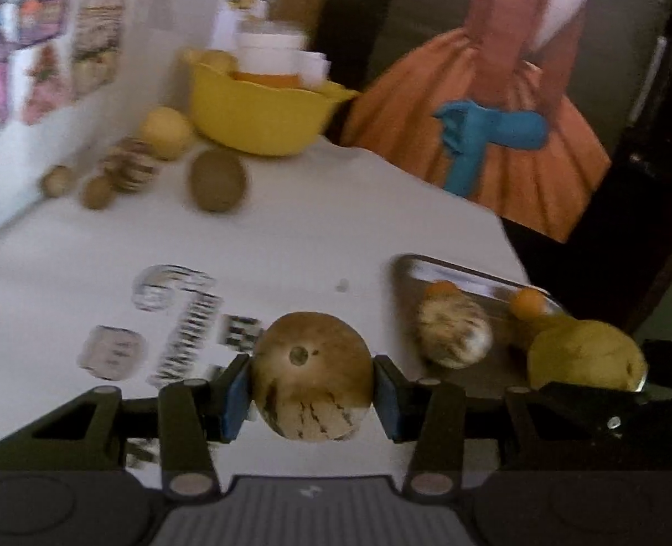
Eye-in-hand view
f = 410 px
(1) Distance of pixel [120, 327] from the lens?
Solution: 21.8 cm.
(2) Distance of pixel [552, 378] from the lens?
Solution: 16.7 cm.
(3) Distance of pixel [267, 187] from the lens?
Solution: 42.7 cm.
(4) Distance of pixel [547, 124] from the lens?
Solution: 77.8 cm.
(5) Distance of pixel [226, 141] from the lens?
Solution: 45.1 cm.
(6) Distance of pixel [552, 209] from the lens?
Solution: 89.7 cm.
